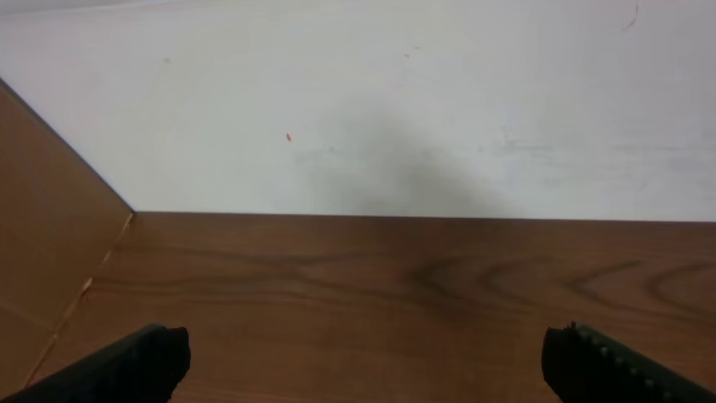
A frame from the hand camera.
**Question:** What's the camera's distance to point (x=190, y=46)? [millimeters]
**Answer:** That's 436 millimeters.

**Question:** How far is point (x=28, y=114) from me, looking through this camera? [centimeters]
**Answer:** Somewhere near 54.1 centimeters.

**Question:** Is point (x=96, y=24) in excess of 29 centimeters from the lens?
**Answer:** Yes.

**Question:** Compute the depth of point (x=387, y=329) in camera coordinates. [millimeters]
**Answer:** Somewhere near 510 millimeters.

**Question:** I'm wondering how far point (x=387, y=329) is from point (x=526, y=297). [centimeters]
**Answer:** Roughly 18.7 centimeters in a straight line.

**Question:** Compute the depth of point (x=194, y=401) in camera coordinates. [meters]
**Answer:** 0.495 meters, roughly.

